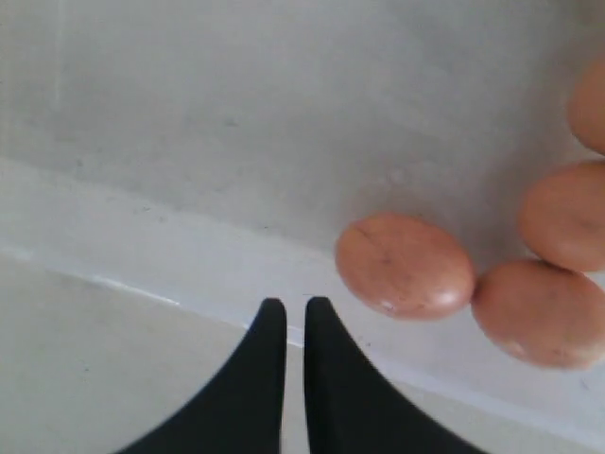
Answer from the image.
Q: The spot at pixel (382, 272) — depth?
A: 18.9 cm.
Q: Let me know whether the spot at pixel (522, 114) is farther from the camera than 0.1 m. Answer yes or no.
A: Yes.
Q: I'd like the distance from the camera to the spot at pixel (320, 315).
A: 10.7 cm.
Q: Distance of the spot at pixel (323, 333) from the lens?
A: 9.9 cm.
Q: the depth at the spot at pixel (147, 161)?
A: 22.4 cm.
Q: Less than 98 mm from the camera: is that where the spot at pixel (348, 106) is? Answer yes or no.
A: No.
